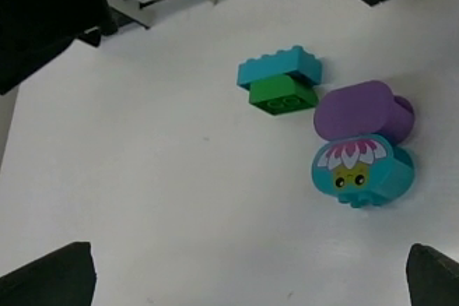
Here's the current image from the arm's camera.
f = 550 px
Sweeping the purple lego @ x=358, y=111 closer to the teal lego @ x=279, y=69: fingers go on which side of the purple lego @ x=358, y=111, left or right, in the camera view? right
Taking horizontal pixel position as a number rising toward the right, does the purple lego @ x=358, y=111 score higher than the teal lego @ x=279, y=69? yes
